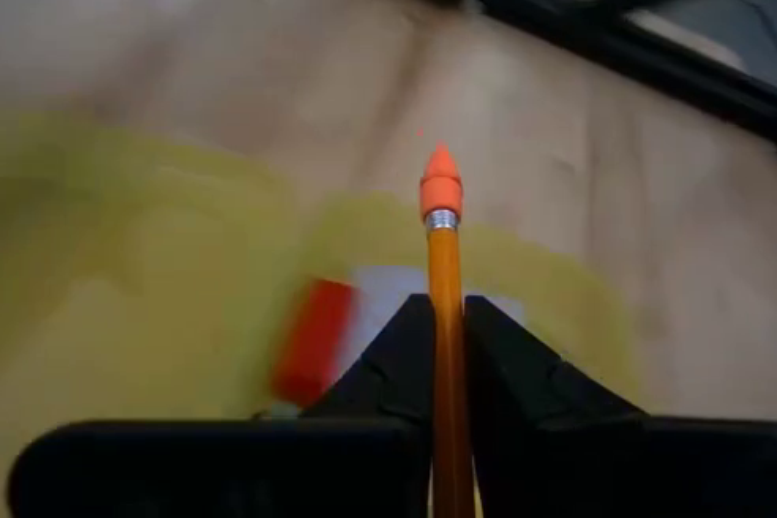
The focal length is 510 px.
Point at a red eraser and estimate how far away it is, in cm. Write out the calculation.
Pixel: (305, 370)
Edge pixels: (294, 402), (336, 283)
Span in the image = √((336 - 294)² + (402 - 283)²) = 126 px
Real span ≈ 5.0 cm
Depth = focal length × real span / span in the image = 510 × 5.0 / 126 = 20.2 cm
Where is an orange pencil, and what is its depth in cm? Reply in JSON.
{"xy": [441, 179], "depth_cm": 12.0}
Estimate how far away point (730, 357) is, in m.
0.27
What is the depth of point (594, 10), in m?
0.43
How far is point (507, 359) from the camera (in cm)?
7.5
